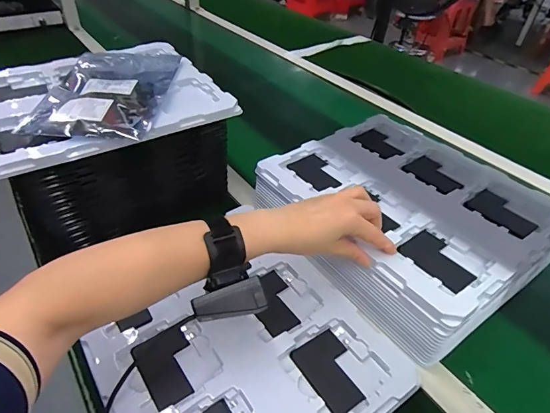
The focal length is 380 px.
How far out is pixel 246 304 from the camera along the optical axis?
0.36 meters

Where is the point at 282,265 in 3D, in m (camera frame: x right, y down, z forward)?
(0.009, 0.076, 0.498)

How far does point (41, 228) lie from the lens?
0.48m

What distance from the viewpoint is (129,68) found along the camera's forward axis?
591 mm

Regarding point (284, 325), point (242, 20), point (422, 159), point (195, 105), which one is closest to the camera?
point (284, 325)

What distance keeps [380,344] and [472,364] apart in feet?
0.35

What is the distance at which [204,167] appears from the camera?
561 mm

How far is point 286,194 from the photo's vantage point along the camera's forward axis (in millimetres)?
512

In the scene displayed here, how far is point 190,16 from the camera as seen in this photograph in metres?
1.29

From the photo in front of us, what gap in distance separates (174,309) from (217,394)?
0.365ft

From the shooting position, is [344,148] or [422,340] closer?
[422,340]

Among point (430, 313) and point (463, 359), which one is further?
point (463, 359)

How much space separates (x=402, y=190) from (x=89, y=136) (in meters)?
0.41

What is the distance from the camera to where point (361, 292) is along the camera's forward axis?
0.45 m

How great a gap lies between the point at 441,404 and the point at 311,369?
131 mm

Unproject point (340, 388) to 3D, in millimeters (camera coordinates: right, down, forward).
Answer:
(64, 182, 390)

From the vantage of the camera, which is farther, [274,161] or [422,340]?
[274,161]

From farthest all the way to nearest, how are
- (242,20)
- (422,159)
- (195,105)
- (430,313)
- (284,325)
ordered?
(242,20), (422,159), (195,105), (284,325), (430,313)

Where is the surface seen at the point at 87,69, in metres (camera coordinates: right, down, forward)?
(-0.292, -0.213, 0.570)

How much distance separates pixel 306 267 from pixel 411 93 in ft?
2.24

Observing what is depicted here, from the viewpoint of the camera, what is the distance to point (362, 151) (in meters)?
0.60

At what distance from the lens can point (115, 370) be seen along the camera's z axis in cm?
38.3

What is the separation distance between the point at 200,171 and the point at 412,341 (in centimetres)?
35.2
